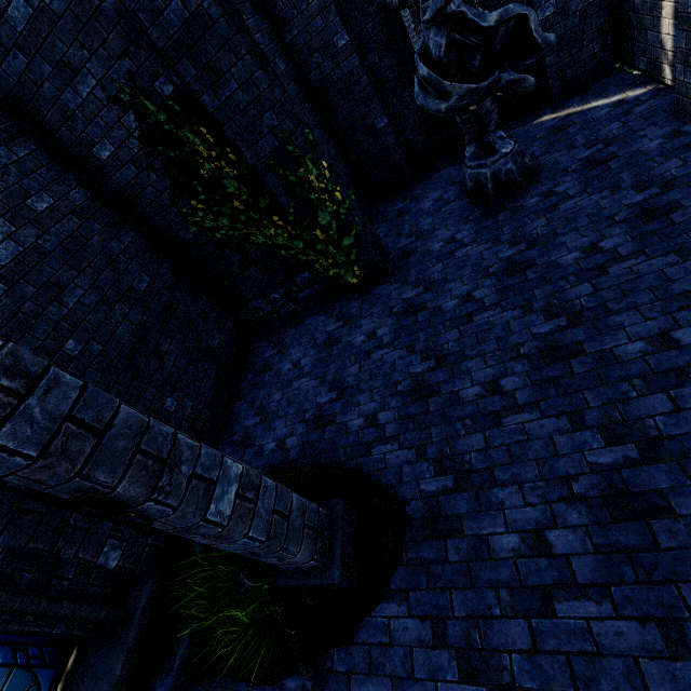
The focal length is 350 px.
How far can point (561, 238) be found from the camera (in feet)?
14.7

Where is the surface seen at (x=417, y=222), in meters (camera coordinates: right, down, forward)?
(1.39, -2.37, 6.70)

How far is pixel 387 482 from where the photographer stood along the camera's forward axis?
148 inches

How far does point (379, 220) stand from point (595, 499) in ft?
21.1

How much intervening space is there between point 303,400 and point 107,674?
3.56 metres

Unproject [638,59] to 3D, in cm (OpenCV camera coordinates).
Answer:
(477, -465, 562)

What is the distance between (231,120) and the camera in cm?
446

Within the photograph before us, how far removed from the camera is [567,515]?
2.75m

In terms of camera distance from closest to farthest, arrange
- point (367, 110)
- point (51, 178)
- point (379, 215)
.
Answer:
1. point (51, 178)
2. point (367, 110)
3. point (379, 215)

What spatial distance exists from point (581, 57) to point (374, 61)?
3.66 metres

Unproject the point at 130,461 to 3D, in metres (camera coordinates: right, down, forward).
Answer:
(-1.21, 0.65, 1.94)

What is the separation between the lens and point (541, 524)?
9.20 ft

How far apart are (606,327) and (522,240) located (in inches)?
75.2

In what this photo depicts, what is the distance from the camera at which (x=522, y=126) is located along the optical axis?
672 centimetres

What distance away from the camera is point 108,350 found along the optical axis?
15.8 feet

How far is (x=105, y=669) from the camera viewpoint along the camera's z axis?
3.52 m

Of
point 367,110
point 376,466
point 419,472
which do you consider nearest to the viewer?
point 419,472

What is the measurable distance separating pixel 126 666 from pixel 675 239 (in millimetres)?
7222

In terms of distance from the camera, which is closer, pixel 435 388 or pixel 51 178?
pixel 435 388

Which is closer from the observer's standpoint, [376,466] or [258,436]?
[376,466]

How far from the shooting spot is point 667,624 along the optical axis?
7.06ft

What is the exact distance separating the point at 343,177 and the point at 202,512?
21.2 feet
